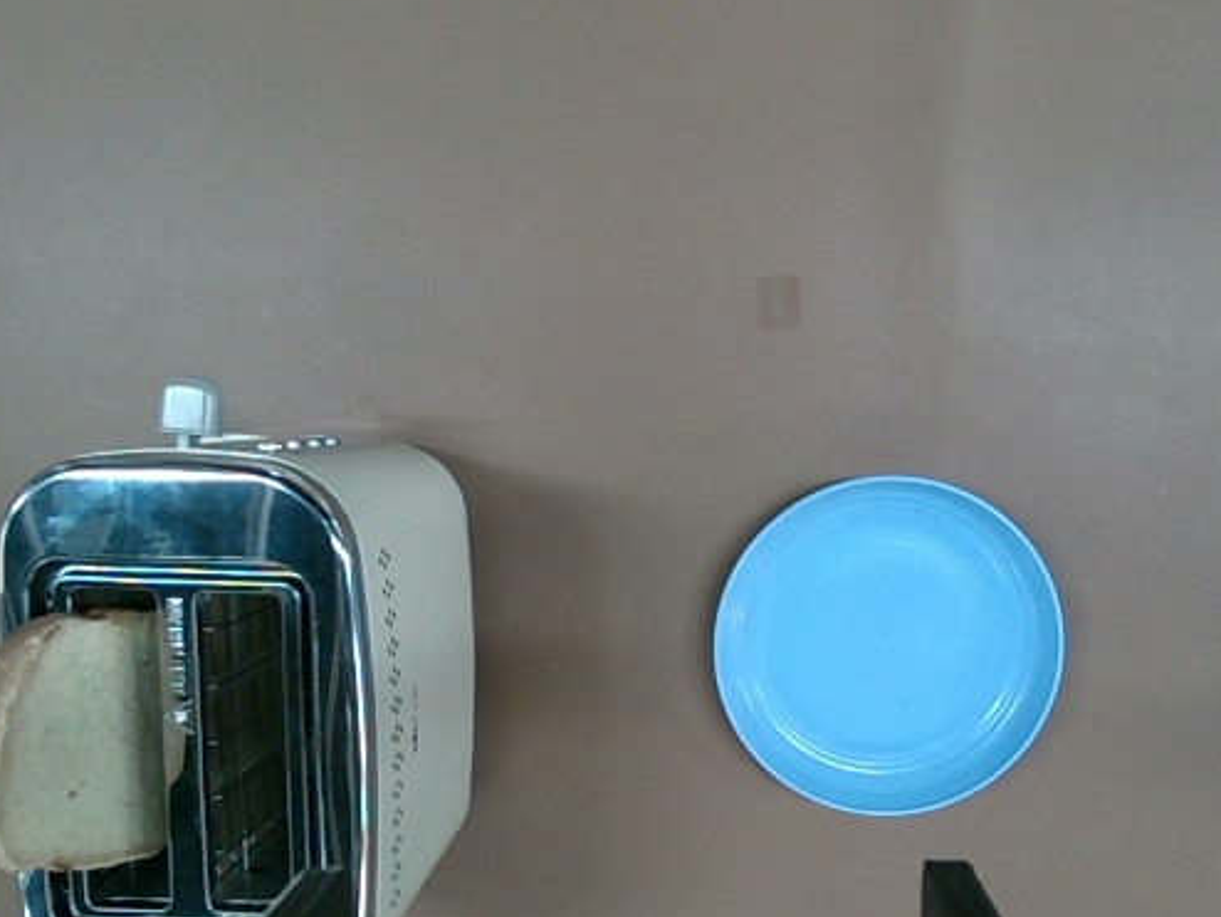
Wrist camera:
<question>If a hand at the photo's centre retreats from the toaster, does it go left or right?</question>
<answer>Right</answer>
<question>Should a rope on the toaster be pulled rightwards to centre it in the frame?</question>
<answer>Yes</answer>
